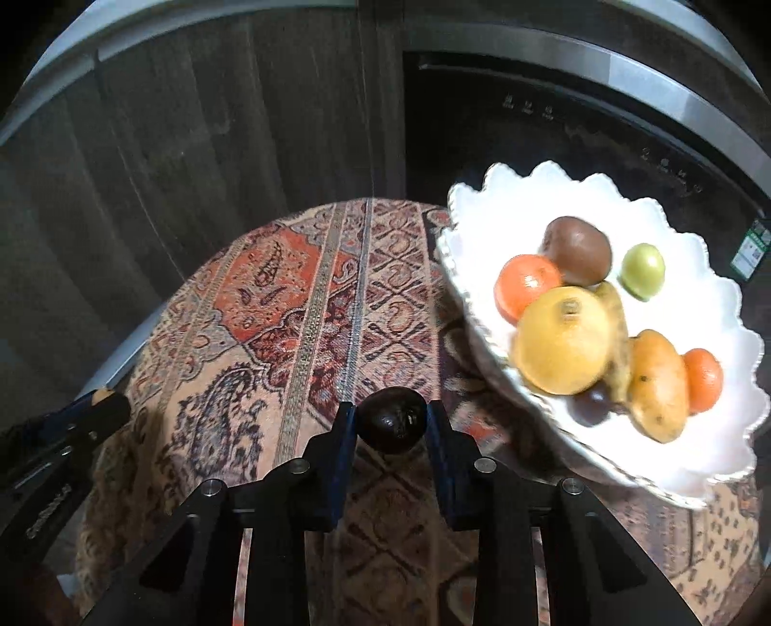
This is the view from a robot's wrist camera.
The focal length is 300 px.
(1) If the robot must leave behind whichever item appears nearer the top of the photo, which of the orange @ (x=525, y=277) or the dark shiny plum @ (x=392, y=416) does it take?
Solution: the dark shiny plum
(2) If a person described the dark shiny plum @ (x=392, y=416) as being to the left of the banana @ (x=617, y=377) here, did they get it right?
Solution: yes
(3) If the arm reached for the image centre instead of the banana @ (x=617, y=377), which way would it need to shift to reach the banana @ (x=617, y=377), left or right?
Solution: right
